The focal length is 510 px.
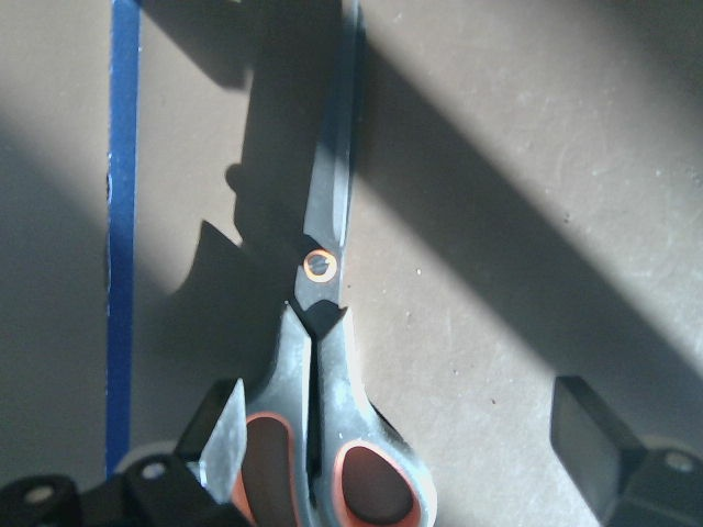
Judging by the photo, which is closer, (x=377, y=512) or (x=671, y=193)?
(x=671, y=193)

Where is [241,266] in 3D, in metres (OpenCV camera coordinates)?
(-0.041, 0.001, 0.177)

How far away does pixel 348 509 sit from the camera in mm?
184

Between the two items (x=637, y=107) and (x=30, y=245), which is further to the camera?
(x=30, y=245)

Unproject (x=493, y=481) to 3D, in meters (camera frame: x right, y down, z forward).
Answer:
(0.047, 0.078, 0.182)

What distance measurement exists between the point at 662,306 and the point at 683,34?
0.082 meters

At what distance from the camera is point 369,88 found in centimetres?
16.0

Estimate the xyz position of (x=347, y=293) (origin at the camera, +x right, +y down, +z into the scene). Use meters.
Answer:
(-0.004, 0.011, 0.175)

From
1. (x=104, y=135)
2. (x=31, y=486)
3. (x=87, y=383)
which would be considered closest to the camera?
(x=31, y=486)

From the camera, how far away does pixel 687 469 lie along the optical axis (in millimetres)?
95

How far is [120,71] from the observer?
168mm

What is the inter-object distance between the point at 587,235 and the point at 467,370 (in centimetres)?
5.9

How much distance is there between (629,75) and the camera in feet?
0.495

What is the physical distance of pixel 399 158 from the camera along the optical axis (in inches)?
6.43

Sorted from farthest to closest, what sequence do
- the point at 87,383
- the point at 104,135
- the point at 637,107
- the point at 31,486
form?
the point at 87,383
the point at 104,135
the point at 637,107
the point at 31,486

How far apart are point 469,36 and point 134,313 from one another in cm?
14.7

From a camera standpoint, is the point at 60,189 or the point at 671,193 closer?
the point at 671,193

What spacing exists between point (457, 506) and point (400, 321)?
73 millimetres

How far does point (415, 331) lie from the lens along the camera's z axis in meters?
0.174

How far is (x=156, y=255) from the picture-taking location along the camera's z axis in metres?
0.180

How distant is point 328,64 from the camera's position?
0.526 ft

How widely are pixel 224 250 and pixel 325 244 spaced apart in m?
0.037

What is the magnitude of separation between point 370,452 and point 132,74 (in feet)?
0.493
